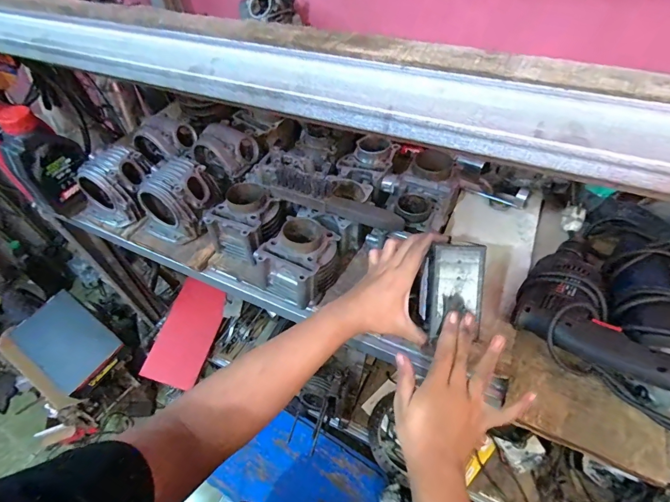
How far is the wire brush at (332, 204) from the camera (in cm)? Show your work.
Opposite edges: (264, 176), (405, 223)
Physical size across the view ≈ 25.0 cm
Size in pixels = sqrt((405 - 264)^2 + (223 - 176)^2) = 149 px
Focal length ≈ 360 px
Depth = focal length * physical size / size in pixels = 360 * 25.0 / 149 = 60.4 cm
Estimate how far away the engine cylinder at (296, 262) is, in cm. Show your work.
Opposite edges: (316, 220), (276, 295)
Physical size across the view ≈ 13.9 cm
Size in pixels = sqrt((316 - 276)^2 + (295 - 220)^2) = 85 px
Depth = focal length * physical size / size in pixels = 360 * 13.9 / 85 = 58.9 cm
